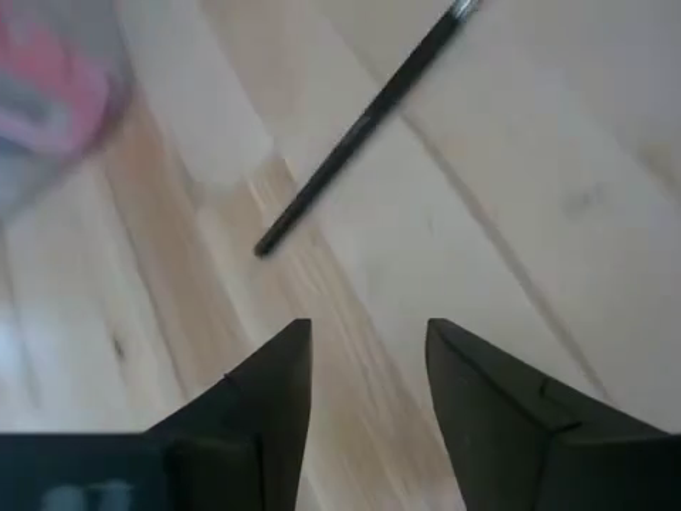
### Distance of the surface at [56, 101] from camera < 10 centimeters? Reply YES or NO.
NO

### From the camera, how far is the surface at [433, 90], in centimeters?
14.8

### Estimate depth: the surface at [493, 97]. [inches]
5.5

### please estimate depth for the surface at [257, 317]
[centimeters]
15.9

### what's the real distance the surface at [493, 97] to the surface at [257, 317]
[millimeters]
104

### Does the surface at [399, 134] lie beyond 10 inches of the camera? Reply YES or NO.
NO

